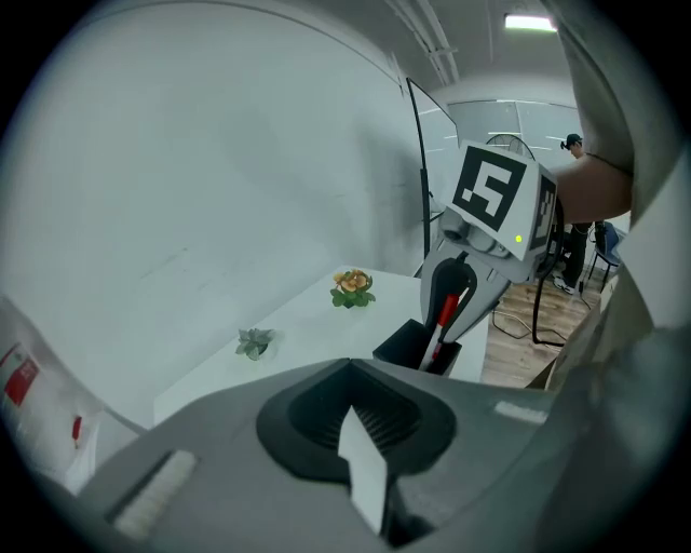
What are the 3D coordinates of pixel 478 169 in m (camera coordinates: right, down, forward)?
(0.108, -0.089, 0.097)

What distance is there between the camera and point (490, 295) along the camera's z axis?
12.3 centimetres

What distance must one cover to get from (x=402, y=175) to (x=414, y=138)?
2.046 ft

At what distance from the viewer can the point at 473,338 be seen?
31.6 cm

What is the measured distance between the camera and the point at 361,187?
836 millimetres

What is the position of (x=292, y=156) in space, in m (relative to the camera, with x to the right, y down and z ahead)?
(-0.206, -0.451, 0.510)

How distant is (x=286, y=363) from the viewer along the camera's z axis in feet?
1.147

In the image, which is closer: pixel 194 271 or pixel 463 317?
pixel 463 317

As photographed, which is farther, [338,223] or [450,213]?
[338,223]

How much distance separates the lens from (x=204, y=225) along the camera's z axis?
35.9cm

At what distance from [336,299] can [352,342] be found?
113mm

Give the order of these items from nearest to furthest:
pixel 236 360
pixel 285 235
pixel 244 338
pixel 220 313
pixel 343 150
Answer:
pixel 244 338
pixel 236 360
pixel 220 313
pixel 285 235
pixel 343 150

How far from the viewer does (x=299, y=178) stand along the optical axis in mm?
558

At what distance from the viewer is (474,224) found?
4.43 inches

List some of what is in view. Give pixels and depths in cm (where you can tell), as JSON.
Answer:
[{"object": "holder", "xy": [408, 342]}, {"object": "marker", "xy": [444, 319], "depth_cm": 17.0}]

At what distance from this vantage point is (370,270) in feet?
2.164

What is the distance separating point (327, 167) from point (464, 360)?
0.829 m

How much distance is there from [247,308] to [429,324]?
54.4 cm
